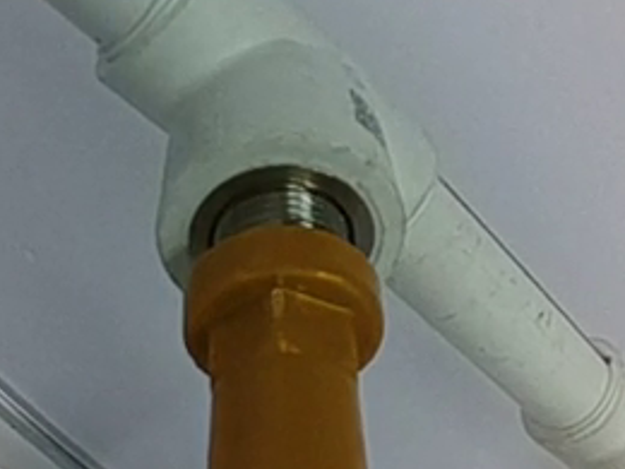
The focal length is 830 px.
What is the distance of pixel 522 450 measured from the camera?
621mm

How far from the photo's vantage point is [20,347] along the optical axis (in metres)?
0.60

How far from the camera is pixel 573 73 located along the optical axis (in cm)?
49.3

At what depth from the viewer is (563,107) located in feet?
1.65

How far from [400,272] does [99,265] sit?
42.8 cm

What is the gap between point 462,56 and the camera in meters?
0.49

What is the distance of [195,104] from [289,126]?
0.02m

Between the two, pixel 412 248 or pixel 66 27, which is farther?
pixel 66 27

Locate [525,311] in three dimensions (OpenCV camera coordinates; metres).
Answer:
(0.050, 0.018, 0.190)

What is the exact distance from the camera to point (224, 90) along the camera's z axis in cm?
13.8

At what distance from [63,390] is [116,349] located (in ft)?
0.21

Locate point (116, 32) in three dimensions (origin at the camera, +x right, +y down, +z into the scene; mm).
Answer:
(-34, -35, 140)

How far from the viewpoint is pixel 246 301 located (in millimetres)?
110

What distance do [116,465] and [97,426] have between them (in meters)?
0.04

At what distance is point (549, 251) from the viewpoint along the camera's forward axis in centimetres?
54.6

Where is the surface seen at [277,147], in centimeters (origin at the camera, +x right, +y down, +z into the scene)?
(-0.5, -1.3, 12.8)

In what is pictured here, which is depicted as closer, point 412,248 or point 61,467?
point 412,248

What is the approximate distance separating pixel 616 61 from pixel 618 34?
17mm

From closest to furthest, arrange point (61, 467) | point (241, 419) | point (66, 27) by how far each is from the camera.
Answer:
1. point (241, 419)
2. point (66, 27)
3. point (61, 467)

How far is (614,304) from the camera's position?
0.56 meters

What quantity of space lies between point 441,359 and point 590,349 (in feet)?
1.28

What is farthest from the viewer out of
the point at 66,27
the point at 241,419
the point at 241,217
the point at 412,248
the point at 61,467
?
the point at 61,467
